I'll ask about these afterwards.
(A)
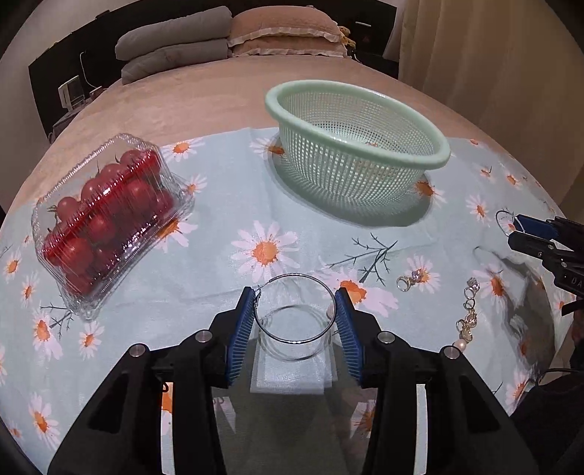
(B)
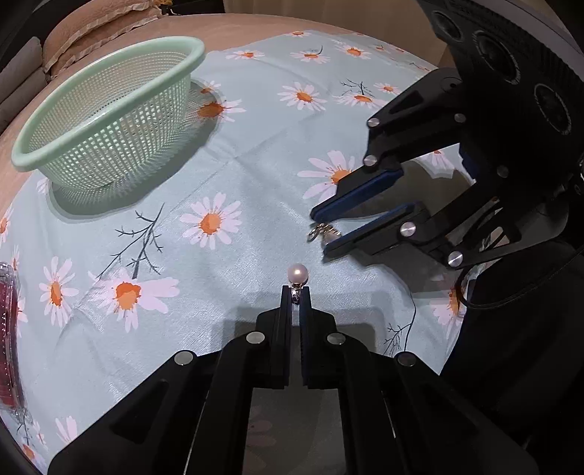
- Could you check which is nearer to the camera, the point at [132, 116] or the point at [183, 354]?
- The point at [183, 354] is closest.
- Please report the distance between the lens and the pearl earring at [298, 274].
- Roughly 13 cm from the viewpoint.
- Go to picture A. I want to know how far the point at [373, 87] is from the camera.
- About 55 cm from the camera.
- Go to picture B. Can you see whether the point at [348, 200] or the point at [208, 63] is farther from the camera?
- The point at [208, 63] is the farther one.
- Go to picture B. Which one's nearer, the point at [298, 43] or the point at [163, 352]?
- The closer one is the point at [163, 352].
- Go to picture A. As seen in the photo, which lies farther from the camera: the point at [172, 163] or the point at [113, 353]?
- The point at [172, 163] is further away.
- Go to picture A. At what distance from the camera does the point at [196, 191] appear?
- Approximately 22 cm.
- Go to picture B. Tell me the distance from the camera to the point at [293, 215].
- Looks like 15 cm.
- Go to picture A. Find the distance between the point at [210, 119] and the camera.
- Approximately 33 cm.
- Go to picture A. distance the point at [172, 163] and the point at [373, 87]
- Looks like 61 cm.
